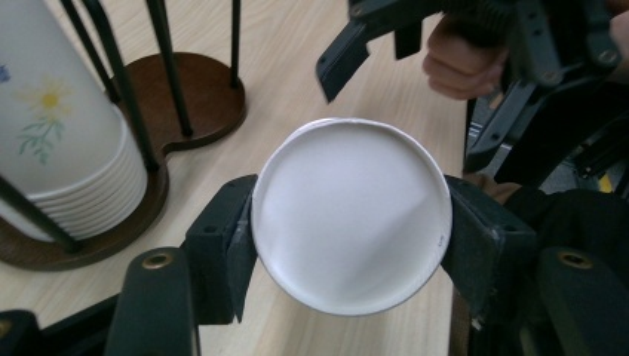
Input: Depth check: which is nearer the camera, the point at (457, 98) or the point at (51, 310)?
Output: the point at (51, 310)
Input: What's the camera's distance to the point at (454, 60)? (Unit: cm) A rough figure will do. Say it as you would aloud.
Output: twenty centimetres
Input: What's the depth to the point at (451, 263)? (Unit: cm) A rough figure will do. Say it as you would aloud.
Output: nine centimetres
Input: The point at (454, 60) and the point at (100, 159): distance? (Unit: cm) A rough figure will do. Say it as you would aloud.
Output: twenty-one centimetres
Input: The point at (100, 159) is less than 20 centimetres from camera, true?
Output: yes
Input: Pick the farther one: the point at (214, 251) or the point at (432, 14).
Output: the point at (432, 14)
